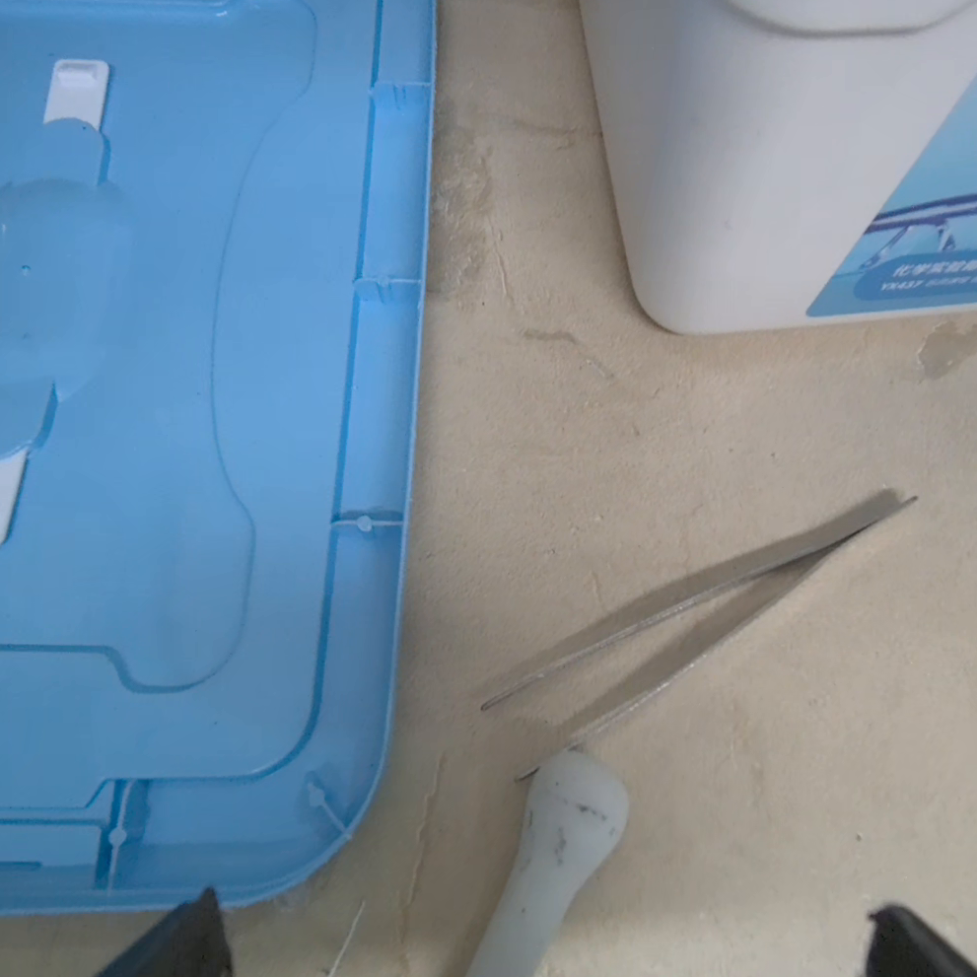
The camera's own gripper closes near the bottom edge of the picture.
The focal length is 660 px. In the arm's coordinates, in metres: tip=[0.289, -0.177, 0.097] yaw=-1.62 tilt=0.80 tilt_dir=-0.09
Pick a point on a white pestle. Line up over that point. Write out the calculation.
White pestle: pixel (523, 940)
Spot straight below the gripper: (525, 897)
Gap right in the picture ≈ 0.000 m
Gap up in the picture ≈ -0.009 m
Picture right, in the arm's axes = (cos(yaw), sin(yaw)) = (cos(-1.62), sin(-1.62)) = (-0.049, -0.999)
Picture up, in the arm's axes = (-sin(yaw), cos(yaw)) = (0.999, -0.049)
Move = gap right × picture right + gap up × picture up = 0.000 × (-0.049, -0.999) + (-0.009) × (0.999, -0.049) = (-0.009, 0.000) m
Target = tip + move = (0.289, -0.177) + (-0.009, 0.000) = (0.280, -0.177) m
Distance to move = √((-0.009)² + 0.000²) = 0.009 m
Lined up before moving (within 0.02 m)? 0.009 < 0.02, so yes
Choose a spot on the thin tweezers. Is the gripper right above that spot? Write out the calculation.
Thin tweezers: pixel (827, 536)
Spot straight below the gripper: (525, 897)
Gap right in the picture ≈ 0.093 m
Gap up in the picture ≈ 0.091 m
Picture right, in the arm's axes = (cos(yaw), sin(yaw)) = (cos(-1.62), sin(-1.62)) = (-0.049, -0.999)
Picture up, in the arm's axes = (-sin(yaw), cos(yaw)) = (0.999, -0.049)
Move = gap right × picture right + gap up × picture up = 0.093 × (-0.049, -0.999) + 0.091 × (0.999, -0.049) = (0.086, -0.097) m
Target = tip + move = (0.289, -0.177) + (0.086, -0.097) = (0.375, -0.274) m
Distance to move = √(0.086² + (-0.097)²) = 0.130 m
Lined up (within 0.02 m)? 0.130 ≥ 0.02, so no
